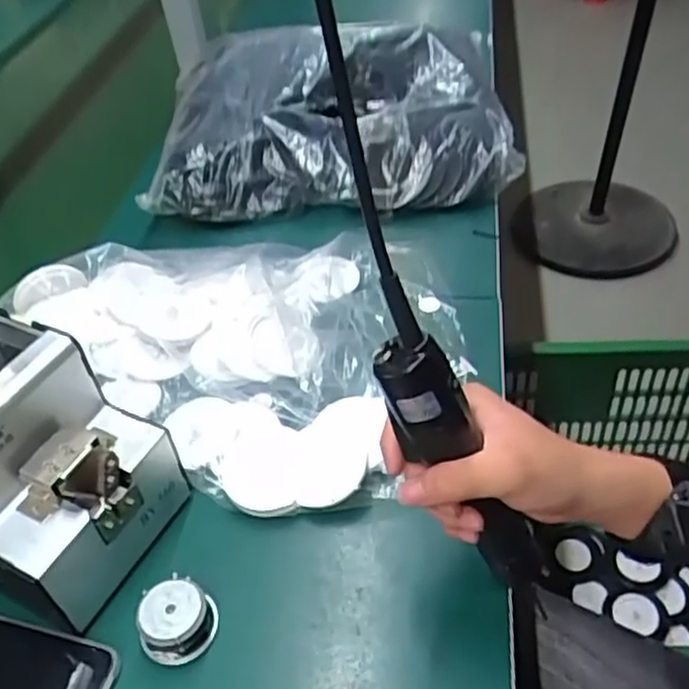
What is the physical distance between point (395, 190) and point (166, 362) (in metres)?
0.329

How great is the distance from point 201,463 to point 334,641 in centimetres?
16.6

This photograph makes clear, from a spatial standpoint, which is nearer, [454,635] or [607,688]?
[454,635]

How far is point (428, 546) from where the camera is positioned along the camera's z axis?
0.506 meters

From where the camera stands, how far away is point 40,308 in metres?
0.648

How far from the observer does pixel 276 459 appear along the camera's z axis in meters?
0.529

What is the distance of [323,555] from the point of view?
1.636 ft

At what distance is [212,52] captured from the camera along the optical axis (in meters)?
0.934

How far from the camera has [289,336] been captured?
1.962ft

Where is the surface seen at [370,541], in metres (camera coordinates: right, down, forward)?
(0.019, 0.141, 0.505)

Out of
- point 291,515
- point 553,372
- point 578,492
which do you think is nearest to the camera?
point 578,492

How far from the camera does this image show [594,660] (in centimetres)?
56.0

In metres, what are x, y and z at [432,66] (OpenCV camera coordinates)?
(0.114, -0.358, 0.915)

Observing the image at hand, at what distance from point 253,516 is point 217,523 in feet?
0.094

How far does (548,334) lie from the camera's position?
205.3cm

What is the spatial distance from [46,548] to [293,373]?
239mm

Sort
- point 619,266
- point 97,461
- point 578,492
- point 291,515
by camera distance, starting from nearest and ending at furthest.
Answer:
1. point 578,492
2. point 97,461
3. point 291,515
4. point 619,266

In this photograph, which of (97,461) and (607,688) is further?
(607,688)

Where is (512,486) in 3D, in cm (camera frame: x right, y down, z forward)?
(9.1, 7.7, 38.4)

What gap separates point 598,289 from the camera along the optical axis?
203.1 centimetres

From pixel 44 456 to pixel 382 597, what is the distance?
0.236 metres

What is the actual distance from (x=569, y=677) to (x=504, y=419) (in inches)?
10.61

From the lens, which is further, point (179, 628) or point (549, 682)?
point (549, 682)
